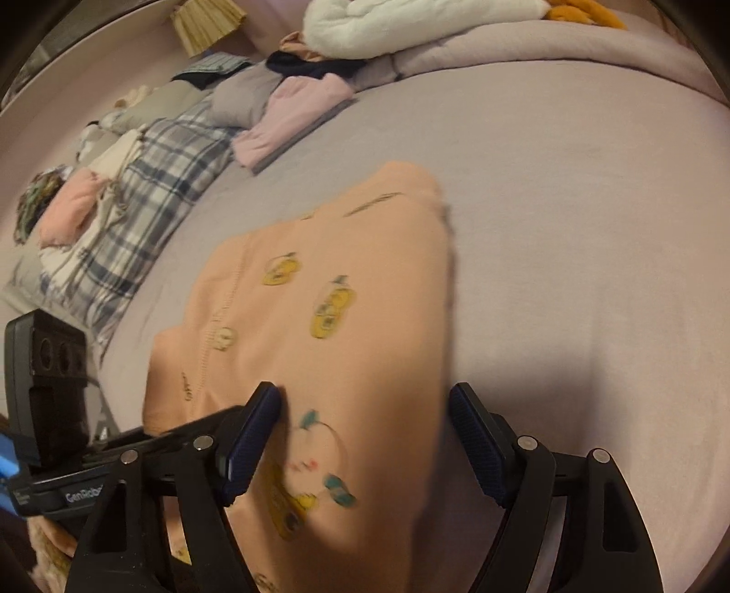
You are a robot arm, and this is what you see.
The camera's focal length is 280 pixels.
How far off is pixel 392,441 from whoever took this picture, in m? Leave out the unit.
0.081
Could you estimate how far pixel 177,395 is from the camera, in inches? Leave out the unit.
5.4
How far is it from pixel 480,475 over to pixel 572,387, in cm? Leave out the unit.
5.4
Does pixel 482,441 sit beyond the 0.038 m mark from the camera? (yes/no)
Yes.
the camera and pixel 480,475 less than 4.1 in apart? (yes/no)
Yes.
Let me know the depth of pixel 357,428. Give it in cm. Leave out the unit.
8.1
